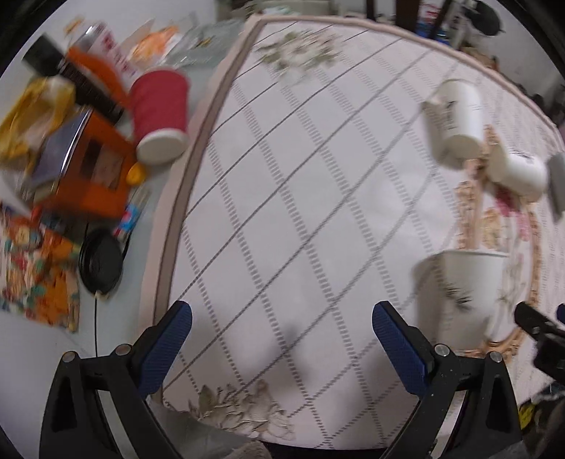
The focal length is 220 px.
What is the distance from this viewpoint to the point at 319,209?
0.218 metres

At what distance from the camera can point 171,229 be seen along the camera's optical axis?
23.3cm

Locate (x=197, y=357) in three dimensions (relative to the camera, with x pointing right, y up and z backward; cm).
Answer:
(-9.1, -13.6, -19.9)

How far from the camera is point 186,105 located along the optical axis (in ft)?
0.788

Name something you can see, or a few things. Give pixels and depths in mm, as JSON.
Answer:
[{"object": "orange box", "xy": [93, 169], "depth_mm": 187}]

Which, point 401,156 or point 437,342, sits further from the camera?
point 401,156

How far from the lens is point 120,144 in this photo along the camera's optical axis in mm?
229

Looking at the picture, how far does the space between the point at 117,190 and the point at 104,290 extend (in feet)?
0.434

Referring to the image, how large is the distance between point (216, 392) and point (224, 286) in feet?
0.406

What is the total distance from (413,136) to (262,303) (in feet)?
0.855

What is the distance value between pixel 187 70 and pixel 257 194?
0.975ft

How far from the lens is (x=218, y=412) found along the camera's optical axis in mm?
182

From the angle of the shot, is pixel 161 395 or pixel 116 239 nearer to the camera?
pixel 161 395

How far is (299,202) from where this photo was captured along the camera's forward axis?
0.222m

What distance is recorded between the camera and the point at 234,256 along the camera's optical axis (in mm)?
218

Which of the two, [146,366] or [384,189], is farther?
[384,189]

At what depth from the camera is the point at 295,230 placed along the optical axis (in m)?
0.217

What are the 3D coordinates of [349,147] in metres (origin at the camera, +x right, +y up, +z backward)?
(0.074, 0.092, -0.230)
